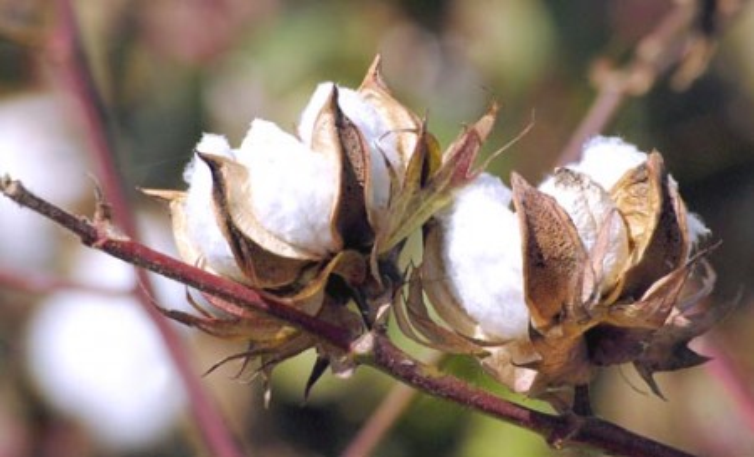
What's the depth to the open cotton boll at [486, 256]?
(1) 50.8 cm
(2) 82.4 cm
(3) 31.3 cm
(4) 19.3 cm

(1) 50.8 cm

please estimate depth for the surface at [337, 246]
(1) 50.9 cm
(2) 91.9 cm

(1) 50.9 cm

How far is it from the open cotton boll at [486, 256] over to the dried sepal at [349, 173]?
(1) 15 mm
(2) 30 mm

(2) 30 mm

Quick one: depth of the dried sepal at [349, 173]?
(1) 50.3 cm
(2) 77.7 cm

(1) 50.3 cm

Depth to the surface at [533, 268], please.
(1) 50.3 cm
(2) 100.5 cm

(1) 50.3 cm

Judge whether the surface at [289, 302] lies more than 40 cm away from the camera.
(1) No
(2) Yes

(2) Yes

